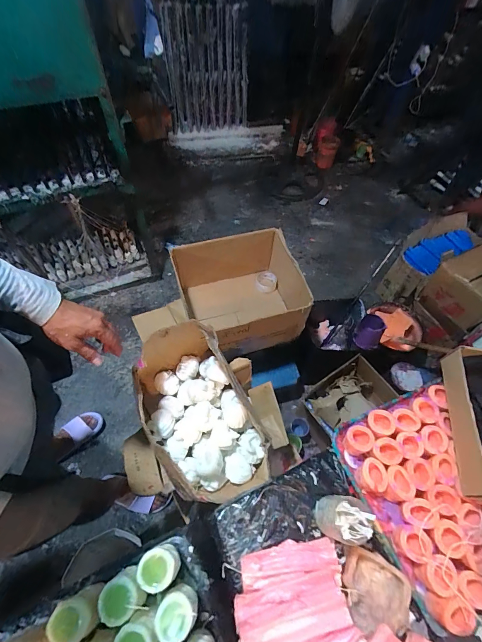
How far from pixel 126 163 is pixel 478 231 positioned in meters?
1.768

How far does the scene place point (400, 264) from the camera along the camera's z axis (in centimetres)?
148.9

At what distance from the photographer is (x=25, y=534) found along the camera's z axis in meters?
0.542

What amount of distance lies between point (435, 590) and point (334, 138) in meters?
2.363

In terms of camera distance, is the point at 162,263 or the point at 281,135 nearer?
the point at 162,263

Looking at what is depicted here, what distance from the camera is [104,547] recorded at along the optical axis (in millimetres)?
941

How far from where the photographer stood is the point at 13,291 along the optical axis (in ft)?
1.552

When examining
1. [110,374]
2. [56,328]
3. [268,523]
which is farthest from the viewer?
[110,374]

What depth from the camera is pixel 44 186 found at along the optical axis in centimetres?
112.6

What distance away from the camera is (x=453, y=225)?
5.135ft

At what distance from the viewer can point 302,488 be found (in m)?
0.596

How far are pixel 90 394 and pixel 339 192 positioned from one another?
192.0 centimetres

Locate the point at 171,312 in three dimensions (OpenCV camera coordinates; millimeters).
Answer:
(-278, -32, 1252)

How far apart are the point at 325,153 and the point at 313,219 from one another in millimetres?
664

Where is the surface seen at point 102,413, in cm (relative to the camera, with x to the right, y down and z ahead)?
(-57.9, 38.6, 131.9)

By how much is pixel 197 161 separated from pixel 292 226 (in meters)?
0.829

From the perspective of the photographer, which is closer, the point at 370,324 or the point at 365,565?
the point at 365,565

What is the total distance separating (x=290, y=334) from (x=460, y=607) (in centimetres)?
78.2

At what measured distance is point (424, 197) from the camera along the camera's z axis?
2.213 metres

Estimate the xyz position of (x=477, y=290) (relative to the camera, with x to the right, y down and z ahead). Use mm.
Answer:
(937, -120, 1245)

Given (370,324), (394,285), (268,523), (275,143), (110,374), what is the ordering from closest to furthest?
(268,523) < (370,324) < (110,374) < (394,285) < (275,143)

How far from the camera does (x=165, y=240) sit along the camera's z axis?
1780 millimetres

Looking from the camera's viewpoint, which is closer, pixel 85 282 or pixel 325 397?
pixel 325 397
